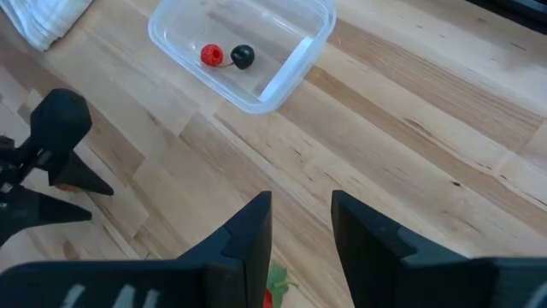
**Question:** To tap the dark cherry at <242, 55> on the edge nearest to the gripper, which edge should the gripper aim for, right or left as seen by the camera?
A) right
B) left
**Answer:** A

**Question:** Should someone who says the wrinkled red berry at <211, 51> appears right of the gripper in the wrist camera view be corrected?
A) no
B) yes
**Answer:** B

